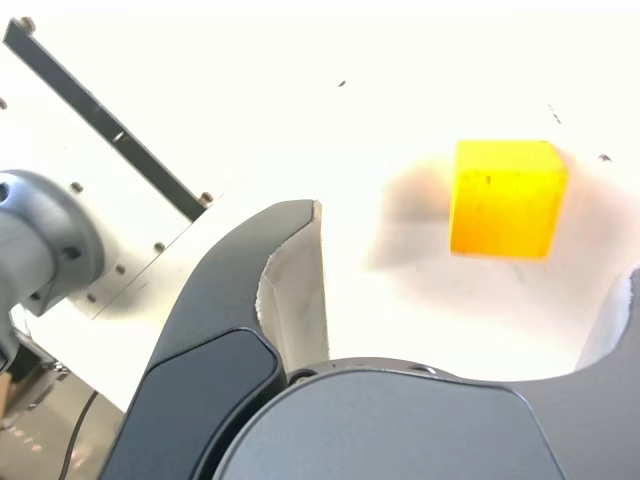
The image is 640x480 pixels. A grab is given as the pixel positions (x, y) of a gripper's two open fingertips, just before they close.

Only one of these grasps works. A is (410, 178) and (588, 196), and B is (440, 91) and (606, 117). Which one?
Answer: A

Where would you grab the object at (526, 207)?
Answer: [[426, 184], [569, 192]]

